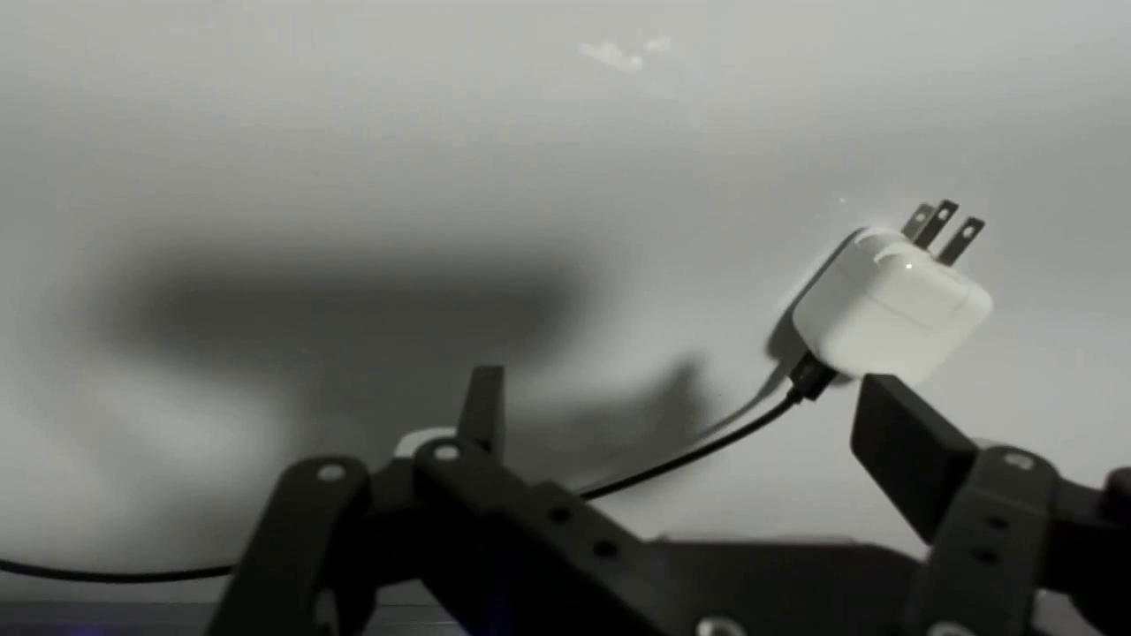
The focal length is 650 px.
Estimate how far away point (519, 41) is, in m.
0.175
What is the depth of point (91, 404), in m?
0.223
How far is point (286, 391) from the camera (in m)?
0.230
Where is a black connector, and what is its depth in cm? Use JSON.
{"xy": [810, 374], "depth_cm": 23.3}
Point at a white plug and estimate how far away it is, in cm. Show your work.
Pixel: (889, 310)
Endpoints: (849, 239), (957, 347)
Apparent span = sqrt((957 - 849)^2 + (347 - 239)^2) = 153 px
True span ≈ 5.0 cm
Depth = focal length * true span / apparent span = 650 * 5.0 / 153 = 21.2 cm
